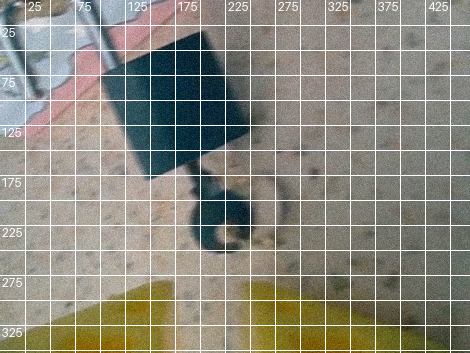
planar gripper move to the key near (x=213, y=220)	right: 0 cm, up: 1 cm
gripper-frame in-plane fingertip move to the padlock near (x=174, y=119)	left: 1 cm, up: 3 cm
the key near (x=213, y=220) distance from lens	10 cm
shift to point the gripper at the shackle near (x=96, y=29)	left: 2 cm, up: 5 cm
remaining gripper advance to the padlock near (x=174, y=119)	2 cm
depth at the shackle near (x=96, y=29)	10 cm
